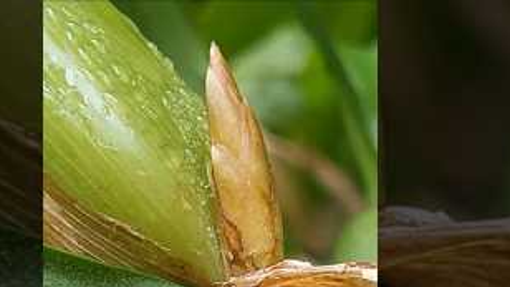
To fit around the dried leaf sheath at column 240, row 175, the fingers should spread 0.7 cm.
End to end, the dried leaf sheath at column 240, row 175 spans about 3.1 cm.
